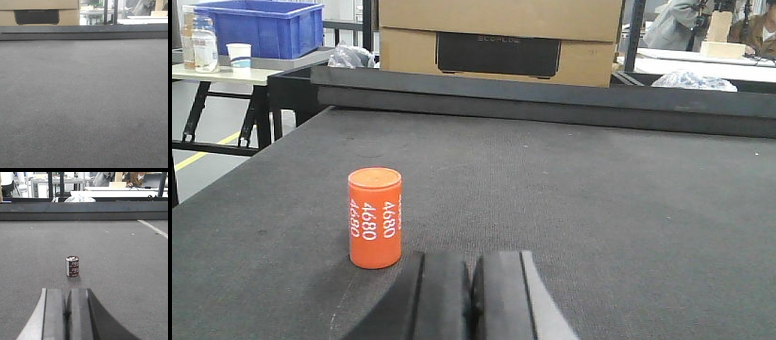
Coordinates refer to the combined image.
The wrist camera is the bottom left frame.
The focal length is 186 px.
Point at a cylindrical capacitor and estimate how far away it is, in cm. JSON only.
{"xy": [72, 266], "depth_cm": 41.9}
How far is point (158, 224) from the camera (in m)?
0.814
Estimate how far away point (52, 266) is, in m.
0.485
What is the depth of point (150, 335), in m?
0.282
